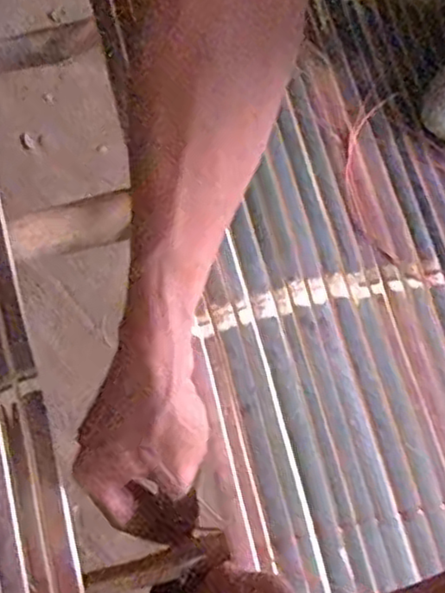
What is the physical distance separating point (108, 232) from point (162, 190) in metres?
0.132

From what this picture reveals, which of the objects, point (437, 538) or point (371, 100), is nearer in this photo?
point (437, 538)

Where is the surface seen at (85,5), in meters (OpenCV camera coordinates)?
(-0.191, -0.403, 0.923)

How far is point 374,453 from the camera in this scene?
0.418 metres

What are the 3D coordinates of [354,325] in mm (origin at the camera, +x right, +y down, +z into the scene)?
(84, 18, 439)

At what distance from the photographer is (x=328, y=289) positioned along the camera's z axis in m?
0.442

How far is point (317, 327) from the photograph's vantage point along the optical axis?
1.426 feet

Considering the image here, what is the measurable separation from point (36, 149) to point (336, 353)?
1.785 feet

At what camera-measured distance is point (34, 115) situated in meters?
0.838

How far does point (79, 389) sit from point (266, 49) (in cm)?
45.4

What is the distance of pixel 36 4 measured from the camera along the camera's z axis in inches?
34.60

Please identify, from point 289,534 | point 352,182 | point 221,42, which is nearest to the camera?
point 221,42

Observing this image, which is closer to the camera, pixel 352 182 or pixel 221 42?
pixel 221 42

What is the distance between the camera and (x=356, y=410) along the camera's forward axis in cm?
42.5

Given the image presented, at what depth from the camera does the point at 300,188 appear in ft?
1.500

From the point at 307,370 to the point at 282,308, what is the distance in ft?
0.138

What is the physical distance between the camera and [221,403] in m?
0.415

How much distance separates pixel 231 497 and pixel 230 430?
39 millimetres

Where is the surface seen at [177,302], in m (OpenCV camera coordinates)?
(-0.024, 0.003, 0.353)

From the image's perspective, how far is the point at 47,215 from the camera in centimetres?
44.6

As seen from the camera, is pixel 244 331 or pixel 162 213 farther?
pixel 244 331

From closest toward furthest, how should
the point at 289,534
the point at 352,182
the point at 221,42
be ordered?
the point at 221,42
the point at 289,534
the point at 352,182

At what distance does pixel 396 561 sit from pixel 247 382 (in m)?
0.132
